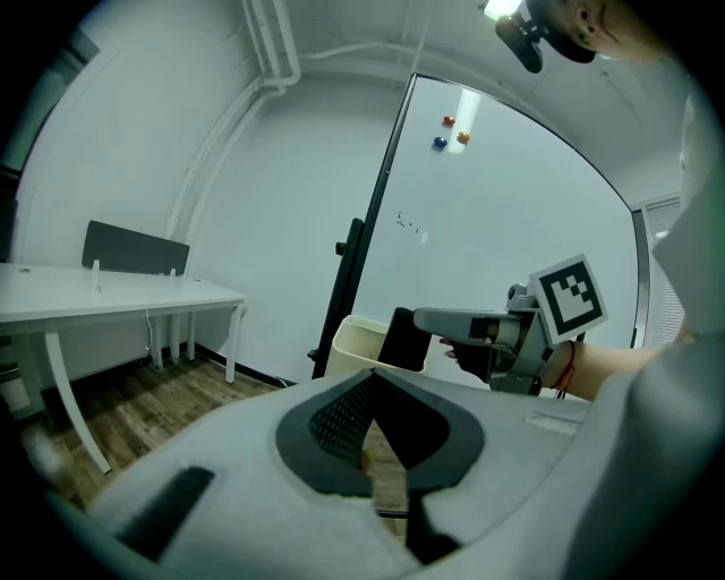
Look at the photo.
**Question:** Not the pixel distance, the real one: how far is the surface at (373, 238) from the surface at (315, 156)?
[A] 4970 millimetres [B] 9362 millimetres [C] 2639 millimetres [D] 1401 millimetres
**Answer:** D

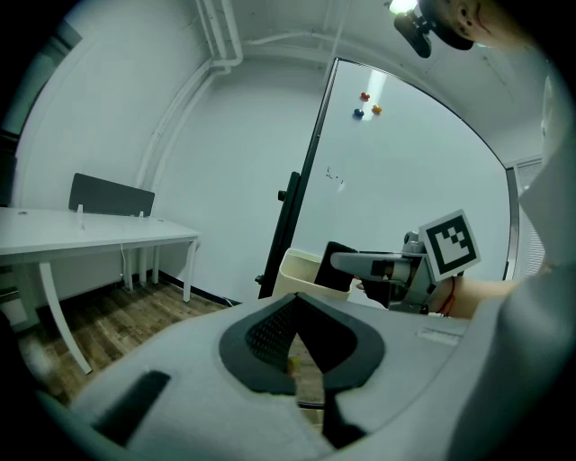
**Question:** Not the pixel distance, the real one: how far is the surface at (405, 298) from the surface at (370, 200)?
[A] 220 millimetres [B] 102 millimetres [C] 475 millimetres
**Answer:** A

